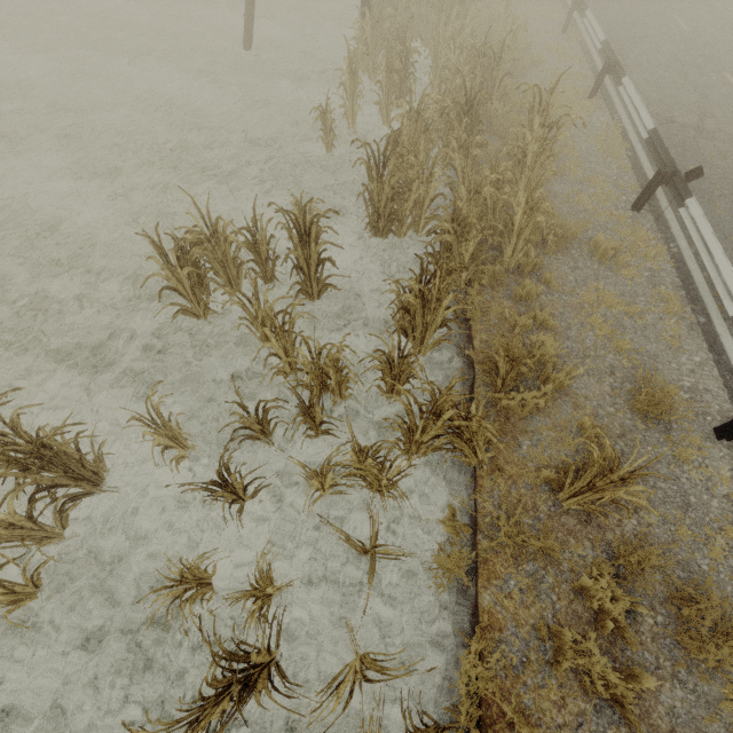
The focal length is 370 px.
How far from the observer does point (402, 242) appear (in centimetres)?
731

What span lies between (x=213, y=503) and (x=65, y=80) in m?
13.1

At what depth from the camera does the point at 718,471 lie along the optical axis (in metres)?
4.76

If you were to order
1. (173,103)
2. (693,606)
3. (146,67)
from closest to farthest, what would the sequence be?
(693,606)
(173,103)
(146,67)

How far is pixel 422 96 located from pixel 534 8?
38.9 feet

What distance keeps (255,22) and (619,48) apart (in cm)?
1234

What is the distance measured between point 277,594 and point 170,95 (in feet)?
41.2

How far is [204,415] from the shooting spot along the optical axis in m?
5.35

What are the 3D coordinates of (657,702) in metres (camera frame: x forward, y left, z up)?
(3.54, -2.81, -3.24)

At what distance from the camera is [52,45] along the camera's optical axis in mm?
11508

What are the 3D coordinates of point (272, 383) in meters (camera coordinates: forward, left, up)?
(5.64, 1.45, -0.26)

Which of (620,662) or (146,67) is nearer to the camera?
(620,662)

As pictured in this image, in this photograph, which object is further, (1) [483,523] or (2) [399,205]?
(2) [399,205]

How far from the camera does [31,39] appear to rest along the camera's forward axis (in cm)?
1163

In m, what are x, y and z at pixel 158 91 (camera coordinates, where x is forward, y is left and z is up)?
(10.29, 5.84, 7.73)

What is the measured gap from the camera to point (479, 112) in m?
7.12

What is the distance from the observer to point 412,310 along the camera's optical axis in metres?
5.30

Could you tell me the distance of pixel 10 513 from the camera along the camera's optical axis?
3549mm

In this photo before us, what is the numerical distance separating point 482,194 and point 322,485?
16.3 feet

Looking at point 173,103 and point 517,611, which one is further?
point 173,103

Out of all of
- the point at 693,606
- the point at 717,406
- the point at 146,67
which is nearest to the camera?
the point at 693,606

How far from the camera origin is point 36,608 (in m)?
4.11

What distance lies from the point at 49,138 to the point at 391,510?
11.7 m
